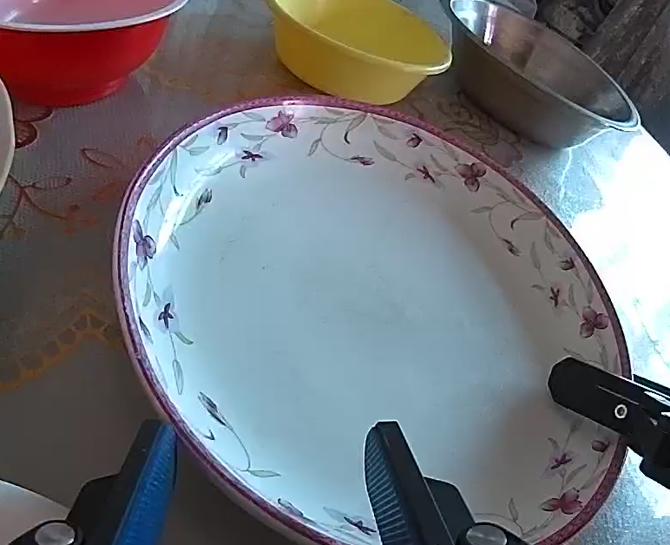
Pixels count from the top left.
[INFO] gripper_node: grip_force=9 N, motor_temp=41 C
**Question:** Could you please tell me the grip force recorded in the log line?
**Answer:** The recorded grip force is 9 N.

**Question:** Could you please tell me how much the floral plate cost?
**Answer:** I'm sorry, but the plate's price can't be told from the photo.

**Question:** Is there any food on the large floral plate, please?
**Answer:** No, the large floral plate is empty.

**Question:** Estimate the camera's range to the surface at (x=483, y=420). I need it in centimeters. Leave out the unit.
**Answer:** 18.4

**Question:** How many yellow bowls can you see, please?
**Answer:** There is one yellow bowl.

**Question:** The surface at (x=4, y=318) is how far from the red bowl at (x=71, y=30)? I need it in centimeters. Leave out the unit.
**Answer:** 11.1

